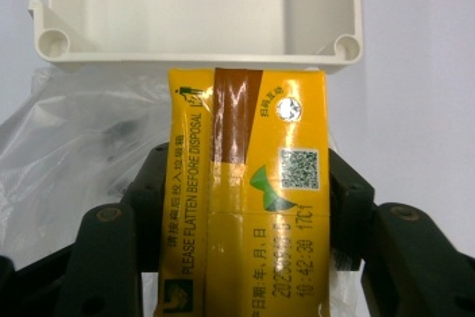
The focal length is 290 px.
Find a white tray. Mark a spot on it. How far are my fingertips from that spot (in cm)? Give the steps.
Where the fingertips would meet: pixel (245, 172), depth ≈ 11.2 cm
White tray: pixel (263, 30), depth ≈ 25.7 cm
Forward = object depth - fingertip depth = 25.7 - 11.2 = 14.5 cm
Right of the fingertips ≈ 2.8 cm
Down from the fingertips ≈ -11.6 cm
Total distance = sqrt(forward^2 + right^2 + down^2) = sqrt(14.5^2 + 2.8^2 + (-11.6)^2) = 18.8 cm
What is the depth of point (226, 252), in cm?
6.9
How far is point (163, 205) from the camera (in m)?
0.07
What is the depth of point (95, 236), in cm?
6.1
